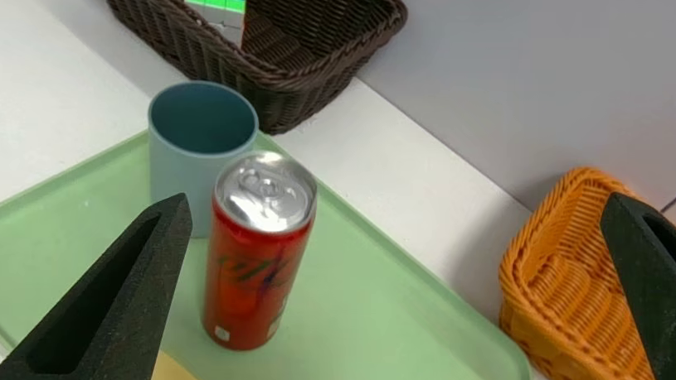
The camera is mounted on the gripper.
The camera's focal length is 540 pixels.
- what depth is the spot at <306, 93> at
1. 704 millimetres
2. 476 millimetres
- 2. 476 millimetres
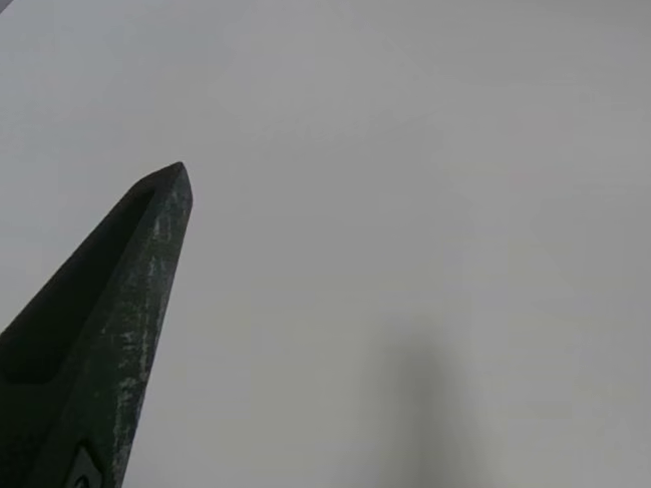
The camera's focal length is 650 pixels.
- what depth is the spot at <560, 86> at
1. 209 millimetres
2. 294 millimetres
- 2. 294 millimetres
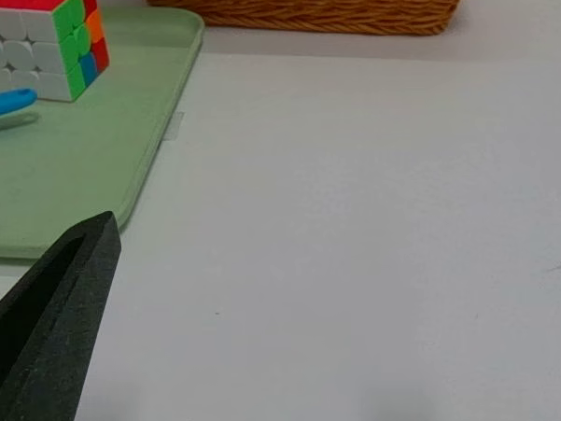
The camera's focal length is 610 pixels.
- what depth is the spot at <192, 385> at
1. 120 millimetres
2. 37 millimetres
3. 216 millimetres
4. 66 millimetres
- 3. 216 millimetres
